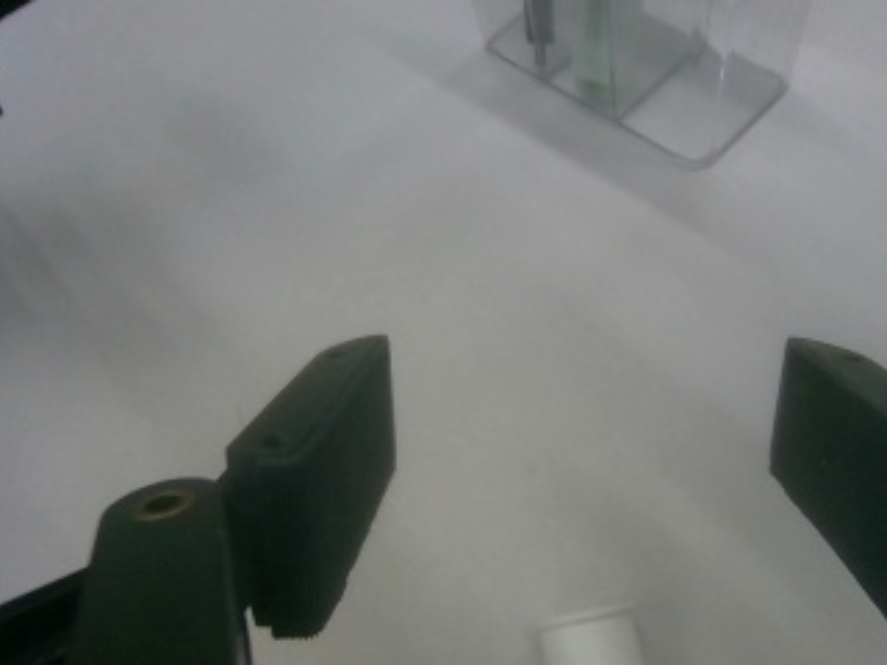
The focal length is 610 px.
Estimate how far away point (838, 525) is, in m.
0.082
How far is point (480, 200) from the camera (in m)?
0.241
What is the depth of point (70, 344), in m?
0.242
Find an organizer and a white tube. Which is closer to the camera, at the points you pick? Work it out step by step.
Organizer: pixel (650, 54), depth ~ 20.1 cm
White tube: pixel (589, 638), depth ~ 14.3 cm
Comparison: 14.3 < 20.1
Answer: white tube
